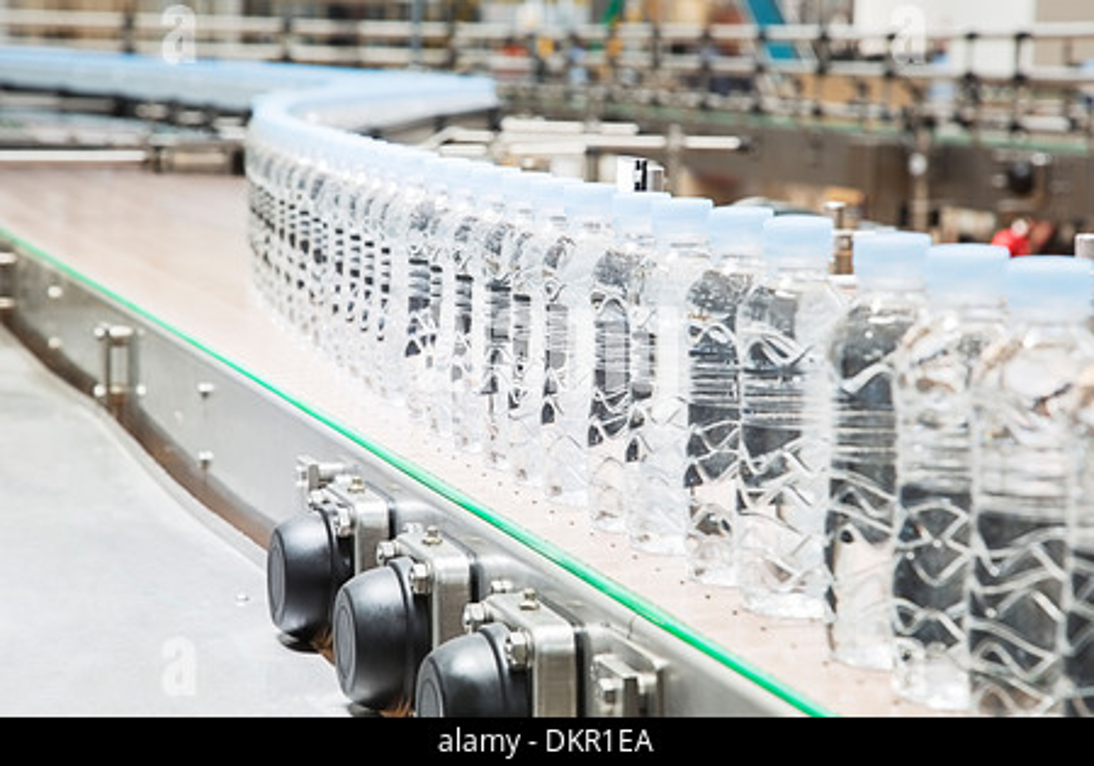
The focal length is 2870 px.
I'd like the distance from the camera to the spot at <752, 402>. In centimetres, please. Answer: roughly 128.1 cm
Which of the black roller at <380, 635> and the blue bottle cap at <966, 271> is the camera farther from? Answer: the black roller
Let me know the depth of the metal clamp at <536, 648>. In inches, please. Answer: roughly 50.9 in
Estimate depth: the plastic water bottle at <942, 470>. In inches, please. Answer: roughly 46.0 in
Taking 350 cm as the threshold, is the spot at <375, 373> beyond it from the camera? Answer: no
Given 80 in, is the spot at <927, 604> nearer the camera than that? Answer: yes
